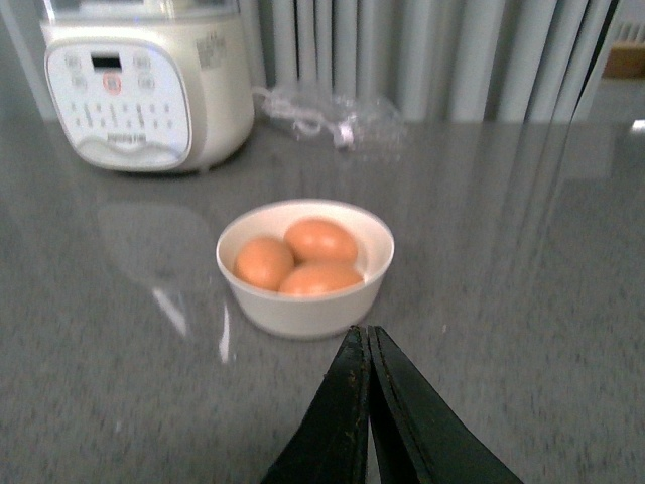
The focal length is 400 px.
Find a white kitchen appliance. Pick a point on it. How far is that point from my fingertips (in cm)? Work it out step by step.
Where the fingertips would meet: at (355, 337), depth ≈ 10.0 cm
White kitchen appliance: at (148, 81), depth ≈ 39.0 cm
Forward = object depth - fingertip depth = 39.0 - 10.0 = 29.0 cm
Right of the fingertips ≈ -17.9 cm
Down from the fingertips ≈ -18.5 cm
Total distance = √(forward² + right² + down²) = √(29.0² + (-17.9)² + (-18.5)²) = 38.8 cm
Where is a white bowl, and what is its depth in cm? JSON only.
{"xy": [289, 317], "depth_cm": 23.2}
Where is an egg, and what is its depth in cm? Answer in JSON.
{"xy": [265, 261], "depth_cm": 25.8}
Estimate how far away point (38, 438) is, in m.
0.201
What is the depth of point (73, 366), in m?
0.238
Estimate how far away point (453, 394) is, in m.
0.219
